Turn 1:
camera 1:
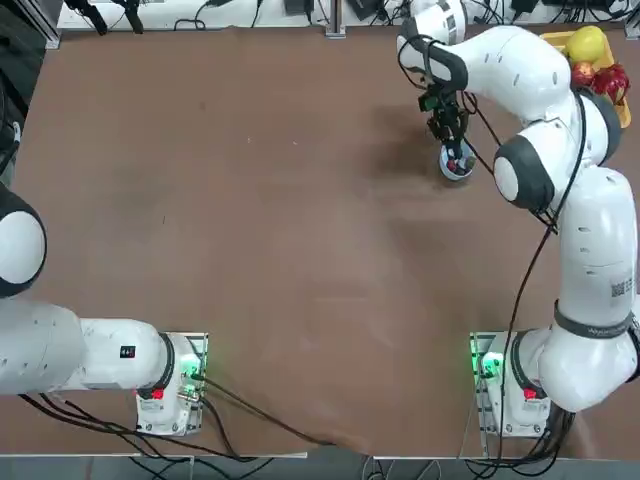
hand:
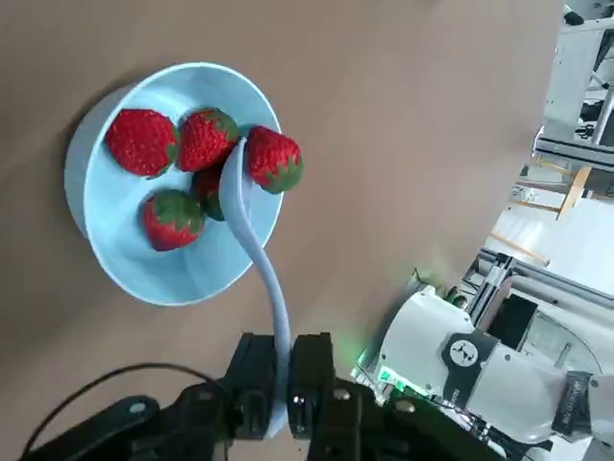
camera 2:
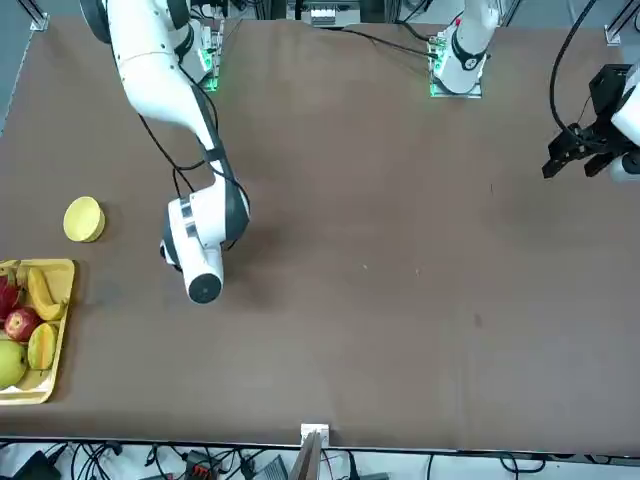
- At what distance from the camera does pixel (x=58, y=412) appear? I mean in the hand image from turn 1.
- 0.21 m
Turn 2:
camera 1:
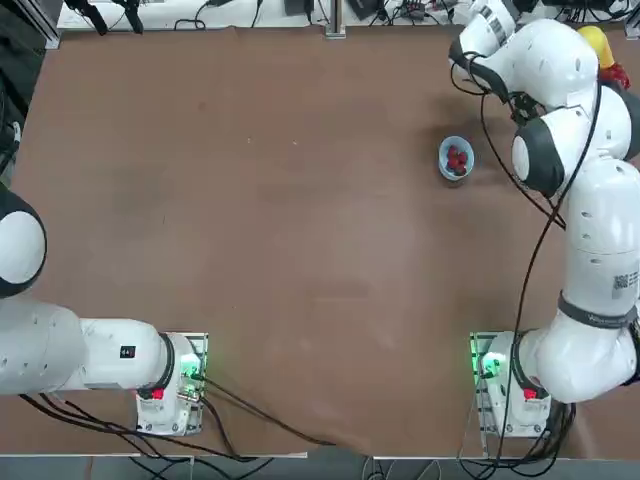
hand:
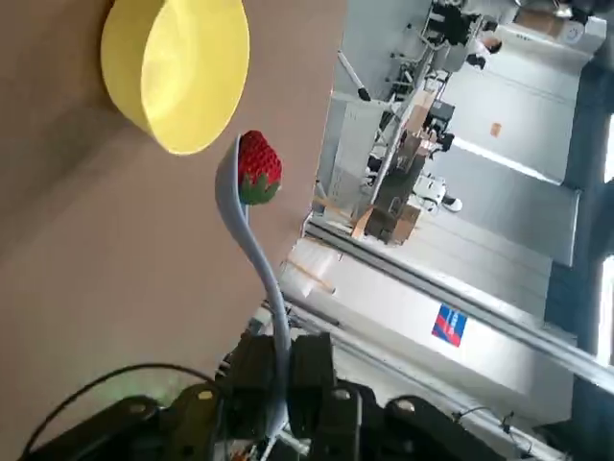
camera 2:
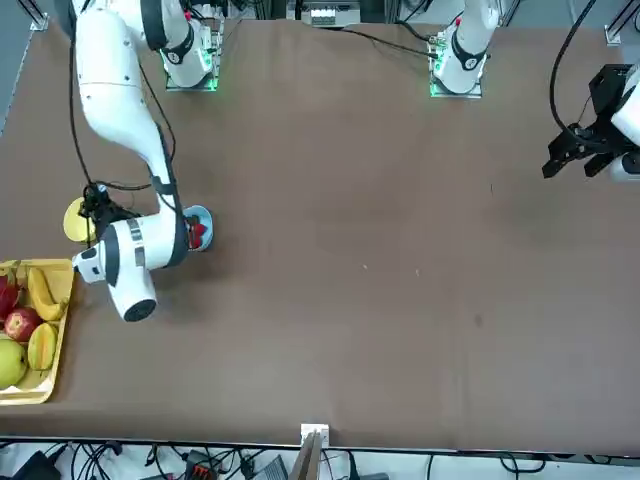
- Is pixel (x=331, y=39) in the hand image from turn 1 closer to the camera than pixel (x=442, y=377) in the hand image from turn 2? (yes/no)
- Yes
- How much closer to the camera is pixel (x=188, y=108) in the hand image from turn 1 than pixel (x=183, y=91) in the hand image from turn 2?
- 0.10 m
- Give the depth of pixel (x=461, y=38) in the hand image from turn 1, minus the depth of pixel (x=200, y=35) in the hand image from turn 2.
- 0.15 m
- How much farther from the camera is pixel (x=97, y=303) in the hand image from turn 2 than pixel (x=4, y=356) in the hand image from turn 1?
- 0.15 m
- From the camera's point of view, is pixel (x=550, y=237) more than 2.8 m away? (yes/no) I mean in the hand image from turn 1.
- Yes
